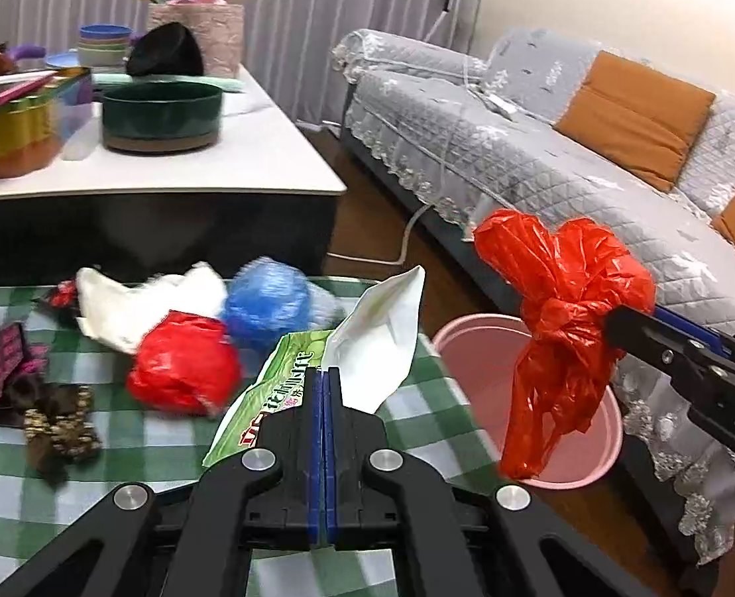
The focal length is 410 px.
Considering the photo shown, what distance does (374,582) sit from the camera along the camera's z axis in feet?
0.64

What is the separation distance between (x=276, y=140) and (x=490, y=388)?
43.6 centimetres

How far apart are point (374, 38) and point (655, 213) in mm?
1332

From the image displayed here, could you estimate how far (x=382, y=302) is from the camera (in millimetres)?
152

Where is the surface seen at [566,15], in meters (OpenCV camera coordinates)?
(0.957, -1.257, 1.369)

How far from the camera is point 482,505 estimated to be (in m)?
0.07

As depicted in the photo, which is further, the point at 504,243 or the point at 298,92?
the point at 298,92

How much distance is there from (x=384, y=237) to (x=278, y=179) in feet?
2.80

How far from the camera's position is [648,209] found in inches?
26.99

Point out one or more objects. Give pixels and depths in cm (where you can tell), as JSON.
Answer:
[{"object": "blue bag", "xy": [268, 303], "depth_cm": 28.1}, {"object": "green snack wrapper", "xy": [282, 381]}, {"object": "pink bin", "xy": [481, 369], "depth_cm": 53.3}, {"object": "small red bag", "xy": [183, 360], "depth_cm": 24.7}]

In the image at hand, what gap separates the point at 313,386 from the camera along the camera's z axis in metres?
0.11

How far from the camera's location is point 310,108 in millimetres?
2057

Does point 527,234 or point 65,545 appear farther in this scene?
point 527,234

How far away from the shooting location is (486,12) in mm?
1881

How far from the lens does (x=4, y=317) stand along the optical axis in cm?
25.4

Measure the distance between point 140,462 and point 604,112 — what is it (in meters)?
1.46

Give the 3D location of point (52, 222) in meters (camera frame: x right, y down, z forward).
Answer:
(-0.270, -0.063, 0.271)

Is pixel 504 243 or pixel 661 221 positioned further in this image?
pixel 661 221
